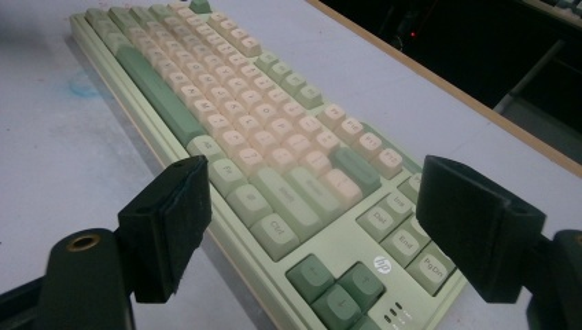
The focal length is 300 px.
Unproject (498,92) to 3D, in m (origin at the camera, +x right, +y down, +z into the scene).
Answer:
(1.010, -0.348, 1.434)

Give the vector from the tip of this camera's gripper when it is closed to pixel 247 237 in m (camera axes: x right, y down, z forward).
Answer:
(-0.031, 0.032, 0.046)

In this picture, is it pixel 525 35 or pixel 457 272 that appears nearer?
pixel 457 272

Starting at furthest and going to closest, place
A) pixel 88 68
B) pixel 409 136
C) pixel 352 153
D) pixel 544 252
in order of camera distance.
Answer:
pixel 409 136 → pixel 88 68 → pixel 352 153 → pixel 544 252

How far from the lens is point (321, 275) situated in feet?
0.48

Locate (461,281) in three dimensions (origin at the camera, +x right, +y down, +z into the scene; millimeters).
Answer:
(98, 66, 169)

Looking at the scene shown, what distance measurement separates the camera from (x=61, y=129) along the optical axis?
20.2 centimetres

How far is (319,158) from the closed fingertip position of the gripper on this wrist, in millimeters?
90

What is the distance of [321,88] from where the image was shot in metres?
0.34

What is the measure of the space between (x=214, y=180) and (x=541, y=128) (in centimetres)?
168.9

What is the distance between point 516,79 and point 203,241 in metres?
1.67

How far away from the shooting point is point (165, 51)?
25.7 centimetres

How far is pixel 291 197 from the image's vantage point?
175mm

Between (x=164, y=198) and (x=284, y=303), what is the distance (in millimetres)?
94

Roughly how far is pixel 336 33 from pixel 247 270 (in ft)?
1.38

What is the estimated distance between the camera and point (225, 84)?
24.0 cm

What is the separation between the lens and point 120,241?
66 mm

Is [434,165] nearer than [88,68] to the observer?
Yes

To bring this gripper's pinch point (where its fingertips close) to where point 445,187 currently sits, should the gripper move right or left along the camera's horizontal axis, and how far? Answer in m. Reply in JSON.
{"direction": "right", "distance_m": 0.036}

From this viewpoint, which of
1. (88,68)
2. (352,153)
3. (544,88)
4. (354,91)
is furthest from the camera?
(544,88)

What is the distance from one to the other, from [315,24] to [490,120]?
0.986 ft

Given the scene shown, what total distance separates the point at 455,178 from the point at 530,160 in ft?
1.16

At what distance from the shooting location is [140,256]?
0.218 feet

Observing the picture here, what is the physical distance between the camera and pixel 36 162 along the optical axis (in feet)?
0.59

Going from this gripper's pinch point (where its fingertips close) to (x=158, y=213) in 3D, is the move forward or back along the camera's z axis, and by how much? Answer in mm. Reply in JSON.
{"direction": "back", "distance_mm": 46}

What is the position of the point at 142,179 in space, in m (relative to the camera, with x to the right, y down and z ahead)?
(-0.095, 0.009, 0.191)

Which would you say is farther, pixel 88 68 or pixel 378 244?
pixel 88 68
